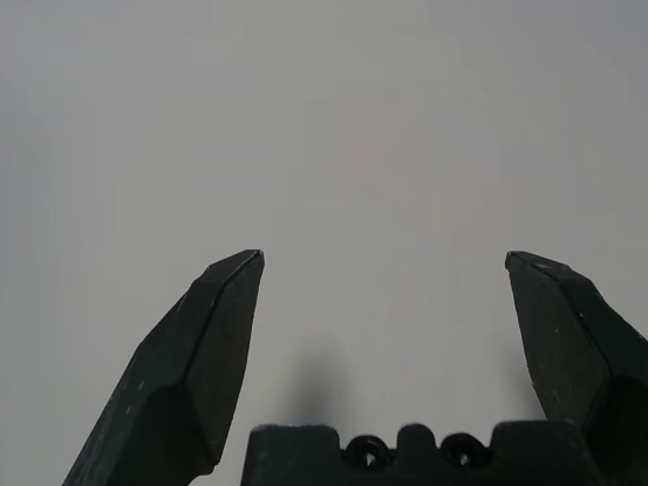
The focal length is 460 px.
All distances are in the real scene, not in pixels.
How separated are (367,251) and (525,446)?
0.134 metres

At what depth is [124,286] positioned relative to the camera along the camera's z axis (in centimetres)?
17.6

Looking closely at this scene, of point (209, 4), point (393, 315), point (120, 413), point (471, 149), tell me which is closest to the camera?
point (120, 413)

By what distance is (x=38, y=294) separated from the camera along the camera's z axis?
17.2 cm

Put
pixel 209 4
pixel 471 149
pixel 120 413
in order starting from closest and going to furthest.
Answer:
1. pixel 120 413
2. pixel 471 149
3. pixel 209 4

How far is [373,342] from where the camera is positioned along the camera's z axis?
0.166 metres

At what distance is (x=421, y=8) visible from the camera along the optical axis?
340mm

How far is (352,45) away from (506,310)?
203 mm

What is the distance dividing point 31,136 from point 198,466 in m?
0.207

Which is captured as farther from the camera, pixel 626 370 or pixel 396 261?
pixel 396 261

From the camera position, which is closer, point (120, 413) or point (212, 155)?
point (120, 413)

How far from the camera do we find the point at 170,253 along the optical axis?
7.35 inches

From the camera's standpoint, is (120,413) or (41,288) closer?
(120,413)

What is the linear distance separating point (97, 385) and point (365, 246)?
10.9 centimetres

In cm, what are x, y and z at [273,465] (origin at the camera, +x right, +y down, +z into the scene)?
(-0.6, 2.8, 5.8)

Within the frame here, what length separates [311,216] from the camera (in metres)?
0.202

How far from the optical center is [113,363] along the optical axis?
0.513 ft

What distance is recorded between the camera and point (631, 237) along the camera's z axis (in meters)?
0.202

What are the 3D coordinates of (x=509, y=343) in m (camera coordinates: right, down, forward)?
(0.068, 0.037, 0.167)

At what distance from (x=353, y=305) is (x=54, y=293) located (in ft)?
0.365

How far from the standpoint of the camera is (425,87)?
269mm

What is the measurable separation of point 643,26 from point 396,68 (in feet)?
0.711

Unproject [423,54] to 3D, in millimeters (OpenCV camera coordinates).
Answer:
(65, -124, 296)
